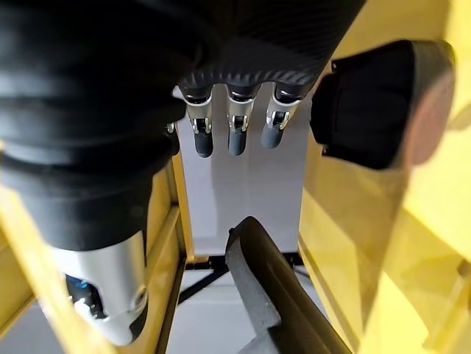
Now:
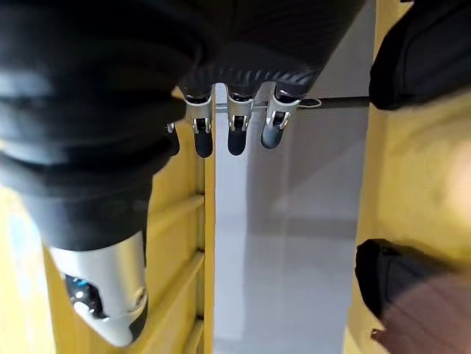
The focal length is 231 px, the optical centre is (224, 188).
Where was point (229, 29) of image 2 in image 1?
on the gripper
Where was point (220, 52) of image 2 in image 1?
on the gripper
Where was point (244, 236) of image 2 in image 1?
hidden
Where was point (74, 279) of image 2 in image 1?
on the gripper
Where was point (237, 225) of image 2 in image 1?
hidden
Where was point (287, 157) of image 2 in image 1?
hidden
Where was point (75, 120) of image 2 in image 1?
on the gripper
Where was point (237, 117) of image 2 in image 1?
on the gripper
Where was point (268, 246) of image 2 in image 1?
hidden
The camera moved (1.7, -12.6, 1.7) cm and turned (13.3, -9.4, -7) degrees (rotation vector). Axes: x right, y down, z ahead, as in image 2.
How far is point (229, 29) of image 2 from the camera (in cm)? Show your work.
Same point in image 1: it moves with the camera, so can't triangulate
Estimated depth ≈ 6.1 cm
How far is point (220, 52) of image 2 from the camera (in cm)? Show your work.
Same point in image 1: it moves with the camera, so can't triangulate
Estimated depth ≈ 6.8 cm
